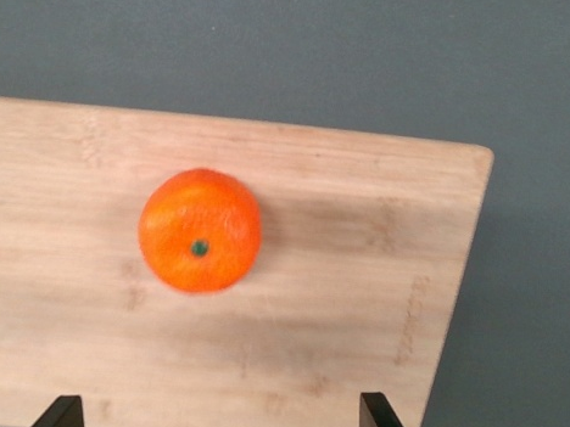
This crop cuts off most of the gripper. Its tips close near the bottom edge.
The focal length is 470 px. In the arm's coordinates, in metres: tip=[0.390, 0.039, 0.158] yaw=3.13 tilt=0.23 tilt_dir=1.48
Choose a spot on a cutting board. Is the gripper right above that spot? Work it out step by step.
Cutting board: pixel (262, 365)
Going straight down, the gripper lands at: (241, 263)
Offset right in the picture ≈ 0.013 m
Offset up in the picture ≈ -0.073 m
Picture right, in the arm's axes = (cos(yaw), sin(yaw)) = (cos(3.13), sin(3.13)) = (-1.000, 0.012)
Picture up, in the arm's axes = (-sin(yaw), cos(yaw)) = (-0.012, -1.000)
Move = offset right × picture right + offset up × picture up = 0.013 × (-1.000, 0.012) + (-0.073) × (-0.012, -1.000) = (-0.012, 0.073) m
Goal = tip + move = (0.390, 0.039) + (-0.012, 0.073) = (0.378, 0.112) m
Distance to move = √((-0.012)² + 0.073²) = 0.074 m
Lined up (within 0.02 m)? 0.074 ≥ 0.02, so no
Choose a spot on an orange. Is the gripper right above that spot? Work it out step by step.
Orange: pixel (199, 223)
Going straight down, the gripper lands at: (241, 263)
Offset right in the picture ≈ -0.019 m
Offset up in the picture ≈ 0.047 m
Picture right, in the arm's axes = (cos(yaw), sin(yaw)) = (cos(3.13), sin(3.13)) = (-1.000, 0.012)
Picture up, in the arm's axes = (-sin(yaw), cos(yaw)) = (-0.012, -1.000)
Move = offset right × picture right + offset up × picture up = -0.019 × (-1.000, 0.012) + 0.047 × (-0.012, -1.000) = (0.018, -0.047) m
Goal = tip + move = (0.390, 0.039) + (0.018, -0.047) = (0.408, -0.008) m
Distance to move = √(0.018² + (-0.047)²) = 0.050 m
Lined up (within 0.02 m)? 0.050 ≥ 0.02, so no
